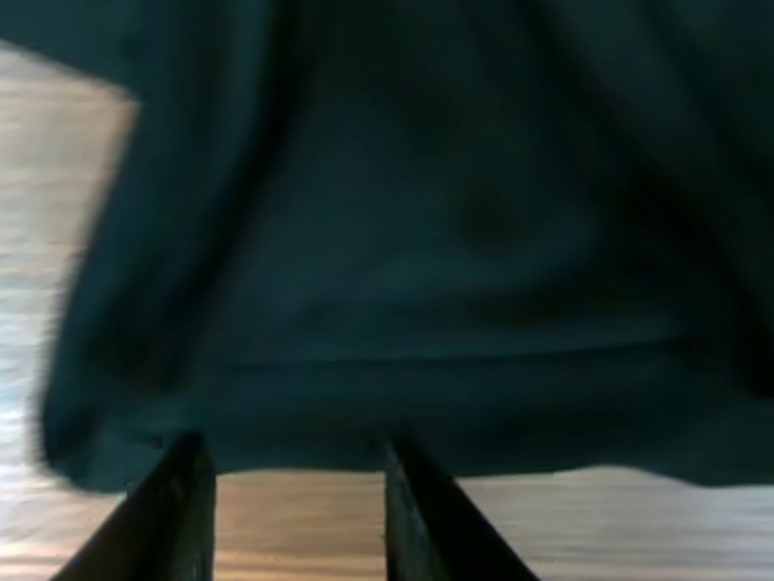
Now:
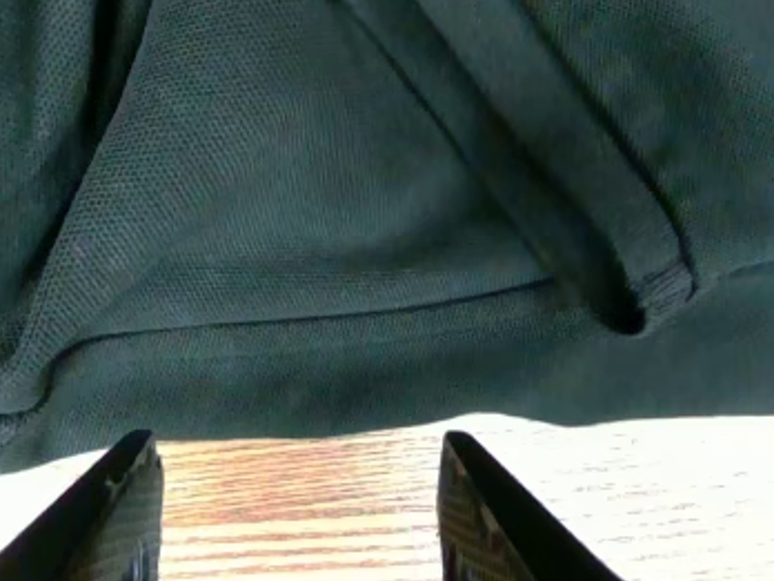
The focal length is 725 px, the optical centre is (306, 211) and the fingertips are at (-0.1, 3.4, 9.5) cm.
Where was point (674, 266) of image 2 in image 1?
out of view
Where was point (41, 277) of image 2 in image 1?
[201, 308]
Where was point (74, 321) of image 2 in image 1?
[225, 348]
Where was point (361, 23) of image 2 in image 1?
[515, 76]
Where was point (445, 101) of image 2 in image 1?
[592, 155]
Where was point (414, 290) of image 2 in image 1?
[552, 337]
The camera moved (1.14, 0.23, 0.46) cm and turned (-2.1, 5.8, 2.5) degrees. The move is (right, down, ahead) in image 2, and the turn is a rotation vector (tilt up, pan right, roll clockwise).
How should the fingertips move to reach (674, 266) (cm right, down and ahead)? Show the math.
Same point in image 1: out of view, so can't triangulate
Estimated depth ≈ 15.2 cm
Right of the camera = (x - centre x) · depth / focal length = (674 - 306) · 15.2 / 725 = 7.7 cm
Down from the camera = (y - centre y) · depth / focal length = (266 - 211) · 15.2 / 725 = 1.2 cm
Offset = (right, down, depth) - fingertips = (7.7, 1.2, 15.2) - (-0.1, 3.4, 9.5) = (7.8, -2.2, 5.7) cm
Would closing now pinch that exact spot? no
